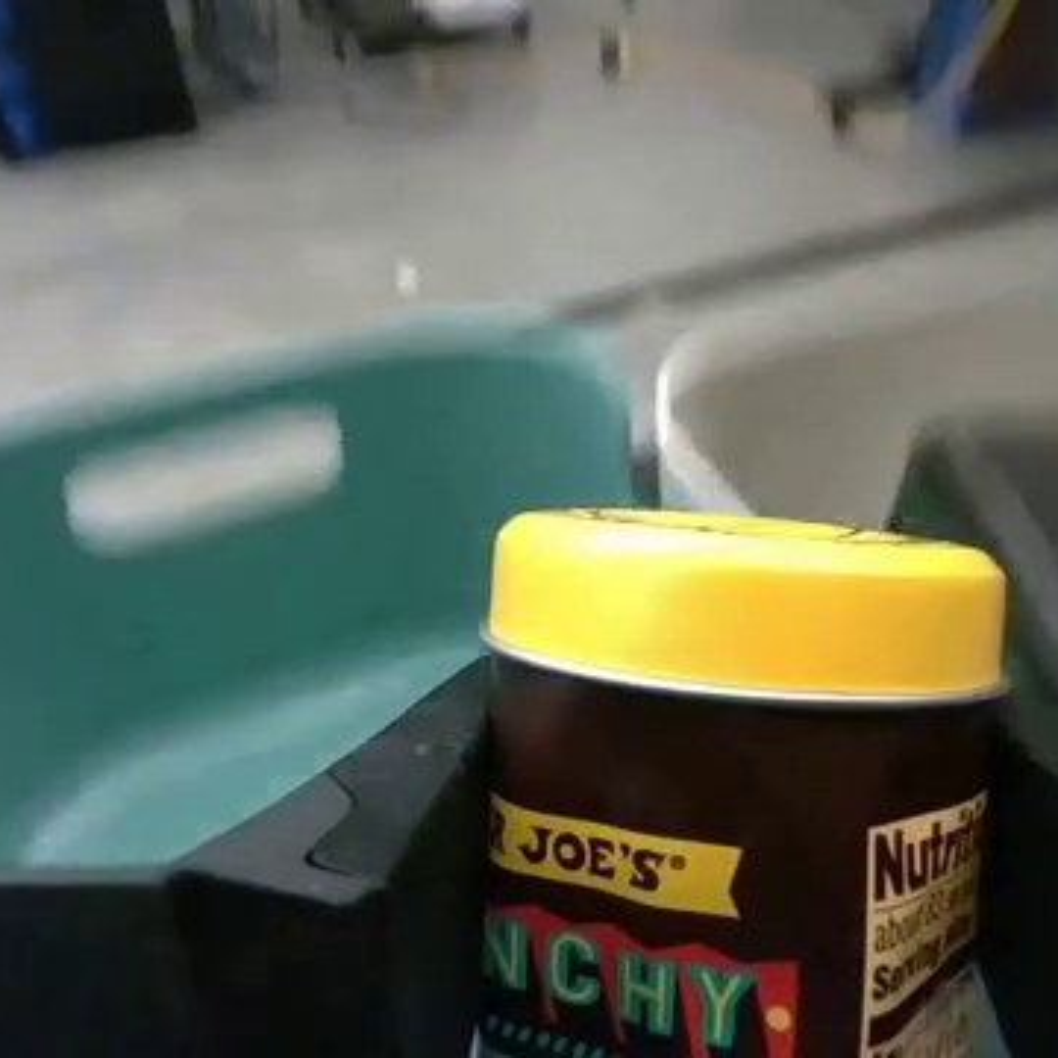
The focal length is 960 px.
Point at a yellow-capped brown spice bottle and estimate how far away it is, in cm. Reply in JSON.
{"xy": [750, 659], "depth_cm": 7.1}
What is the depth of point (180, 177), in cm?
218.5
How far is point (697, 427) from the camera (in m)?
0.18
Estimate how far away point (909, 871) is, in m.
0.08
